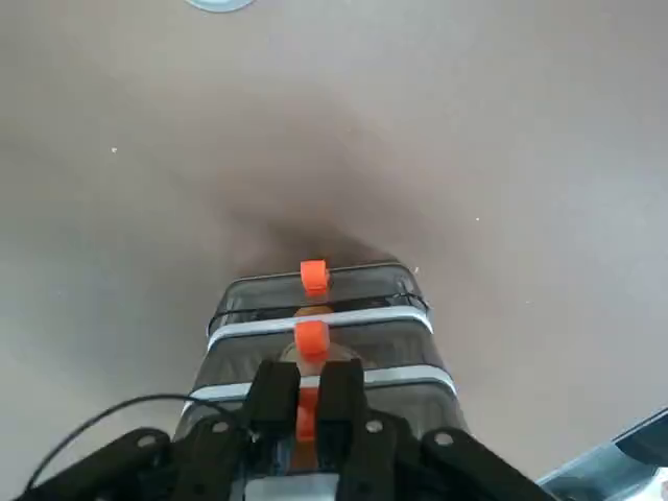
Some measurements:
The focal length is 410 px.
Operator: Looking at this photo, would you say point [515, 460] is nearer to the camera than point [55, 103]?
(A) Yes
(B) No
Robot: B
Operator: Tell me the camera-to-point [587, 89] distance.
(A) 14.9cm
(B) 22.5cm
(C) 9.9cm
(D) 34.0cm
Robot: B
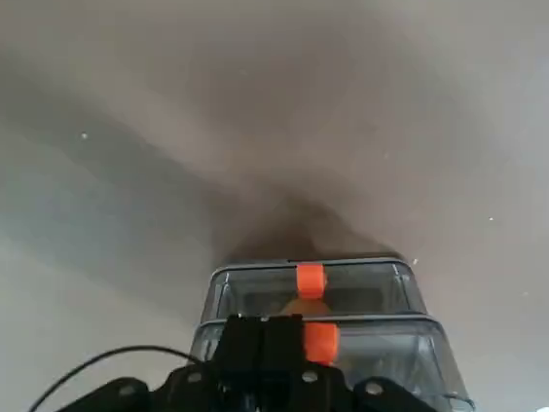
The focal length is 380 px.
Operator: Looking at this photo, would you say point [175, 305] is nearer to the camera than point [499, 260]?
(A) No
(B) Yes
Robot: A
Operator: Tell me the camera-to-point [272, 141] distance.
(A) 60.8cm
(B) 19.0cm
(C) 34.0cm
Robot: B
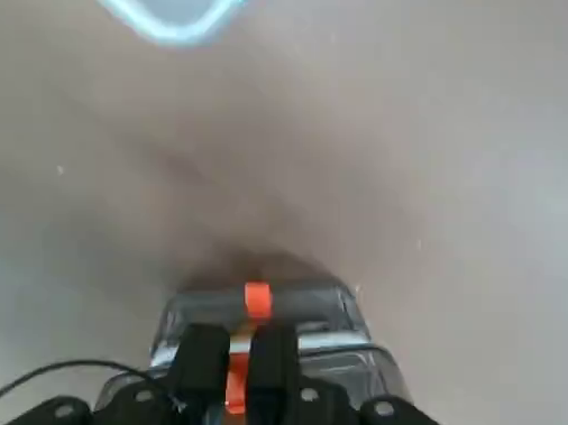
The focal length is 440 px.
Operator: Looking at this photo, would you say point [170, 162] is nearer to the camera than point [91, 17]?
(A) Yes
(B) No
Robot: B
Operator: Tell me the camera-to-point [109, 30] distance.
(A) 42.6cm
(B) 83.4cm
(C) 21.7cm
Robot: C
